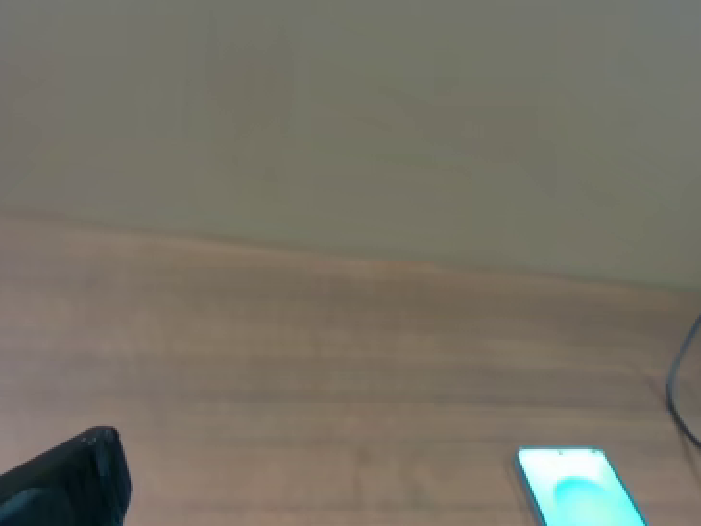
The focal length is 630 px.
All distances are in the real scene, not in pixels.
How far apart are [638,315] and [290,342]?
1.263 ft

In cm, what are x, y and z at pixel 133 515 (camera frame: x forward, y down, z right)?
(35.6, 13.5, -11.5)

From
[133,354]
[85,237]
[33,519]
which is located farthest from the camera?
[85,237]

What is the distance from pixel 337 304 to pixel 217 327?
0.112 meters

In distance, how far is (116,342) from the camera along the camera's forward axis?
487 millimetres

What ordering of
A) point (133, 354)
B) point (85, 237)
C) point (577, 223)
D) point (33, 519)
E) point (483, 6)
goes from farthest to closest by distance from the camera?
point (577, 223)
point (85, 237)
point (483, 6)
point (133, 354)
point (33, 519)

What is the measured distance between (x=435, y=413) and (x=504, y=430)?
53 mm

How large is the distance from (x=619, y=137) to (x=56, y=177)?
56.4cm

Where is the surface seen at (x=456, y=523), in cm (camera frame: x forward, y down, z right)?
(37.6, 15.7, 6.5)

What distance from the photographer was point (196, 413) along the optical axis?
0.432 m

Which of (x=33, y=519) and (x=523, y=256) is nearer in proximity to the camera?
(x=33, y=519)

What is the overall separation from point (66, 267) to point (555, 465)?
1.421 feet

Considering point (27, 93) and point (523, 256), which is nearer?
point (27, 93)

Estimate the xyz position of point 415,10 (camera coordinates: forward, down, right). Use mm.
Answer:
(562, -233, 61)

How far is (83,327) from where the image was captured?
19.63 inches

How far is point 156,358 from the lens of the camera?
0.477 metres

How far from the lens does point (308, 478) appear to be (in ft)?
1.292

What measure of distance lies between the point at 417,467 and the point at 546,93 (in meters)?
0.392

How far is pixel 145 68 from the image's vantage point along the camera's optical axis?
57.9 centimetres

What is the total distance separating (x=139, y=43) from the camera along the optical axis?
56.9 centimetres

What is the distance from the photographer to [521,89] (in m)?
0.600

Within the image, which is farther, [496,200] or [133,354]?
[496,200]

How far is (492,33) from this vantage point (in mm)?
573
